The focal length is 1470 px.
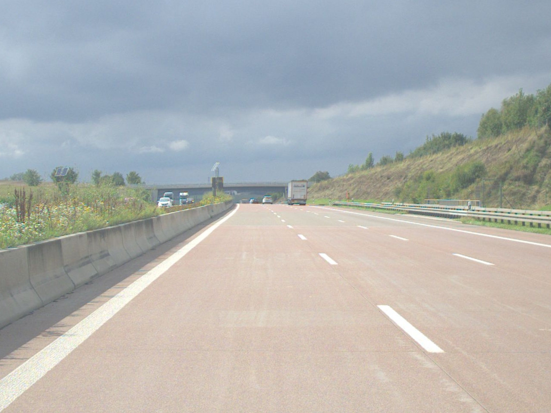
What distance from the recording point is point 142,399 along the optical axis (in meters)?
11.0

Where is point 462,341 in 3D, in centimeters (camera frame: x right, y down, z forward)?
(195, 140, 1539)

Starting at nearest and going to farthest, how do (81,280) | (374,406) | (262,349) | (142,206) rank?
(374,406)
(262,349)
(81,280)
(142,206)

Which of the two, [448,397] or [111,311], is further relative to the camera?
[111,311]

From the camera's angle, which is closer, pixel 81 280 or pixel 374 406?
pixel 374 406

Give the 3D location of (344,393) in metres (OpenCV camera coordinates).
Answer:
(0.53, 1.43, 11.28)

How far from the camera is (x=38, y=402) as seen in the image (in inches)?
425

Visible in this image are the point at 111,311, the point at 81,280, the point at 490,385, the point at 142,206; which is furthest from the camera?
the point at 142,206

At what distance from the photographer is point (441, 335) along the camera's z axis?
16094 millimetres

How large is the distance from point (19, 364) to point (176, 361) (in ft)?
4.61

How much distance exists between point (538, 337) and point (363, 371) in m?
3.80

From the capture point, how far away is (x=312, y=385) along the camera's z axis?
1182 centimetres

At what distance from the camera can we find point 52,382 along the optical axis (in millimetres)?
11897

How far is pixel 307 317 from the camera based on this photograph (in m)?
18.2

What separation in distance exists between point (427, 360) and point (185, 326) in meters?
4.00

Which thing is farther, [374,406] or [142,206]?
[142,206]

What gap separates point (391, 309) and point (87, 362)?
7.10 metres

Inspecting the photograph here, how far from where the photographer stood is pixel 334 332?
16.4 meters

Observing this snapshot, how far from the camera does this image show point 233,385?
11.8 meters

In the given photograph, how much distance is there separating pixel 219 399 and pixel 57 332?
538cm

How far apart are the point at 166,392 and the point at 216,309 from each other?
796 cm

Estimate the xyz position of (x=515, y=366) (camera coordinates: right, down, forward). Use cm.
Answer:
(215, 143, 1323)

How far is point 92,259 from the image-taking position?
25187mm
